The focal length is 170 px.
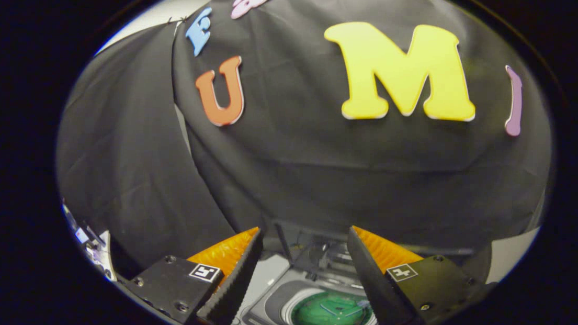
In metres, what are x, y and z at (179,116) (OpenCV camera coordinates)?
(-0.606, -0.282, 0.742)

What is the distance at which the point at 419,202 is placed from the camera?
39.9 cm

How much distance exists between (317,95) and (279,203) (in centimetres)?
53.3

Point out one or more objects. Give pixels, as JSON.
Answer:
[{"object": "grey top-loading washing machine", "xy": [276, 302]}]

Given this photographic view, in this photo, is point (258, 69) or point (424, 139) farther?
point (258, 69)

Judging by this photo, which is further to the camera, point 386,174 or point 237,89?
point 237,89

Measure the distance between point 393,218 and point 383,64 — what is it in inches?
21.59

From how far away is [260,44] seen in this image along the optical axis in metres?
0.406

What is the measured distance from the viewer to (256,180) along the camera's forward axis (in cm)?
71.1

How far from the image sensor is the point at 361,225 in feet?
1.839

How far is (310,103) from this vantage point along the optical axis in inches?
17.01

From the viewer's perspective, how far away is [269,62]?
1.397 ft

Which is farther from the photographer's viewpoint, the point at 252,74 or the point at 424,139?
the point at 252,74

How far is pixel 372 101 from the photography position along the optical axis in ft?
1.113

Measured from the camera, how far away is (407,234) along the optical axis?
0.467 m

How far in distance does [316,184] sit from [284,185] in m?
0.136

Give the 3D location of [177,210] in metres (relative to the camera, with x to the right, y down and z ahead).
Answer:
(-0.648, 0.306, 0.766)

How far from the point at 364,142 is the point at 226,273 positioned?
17.10 inches
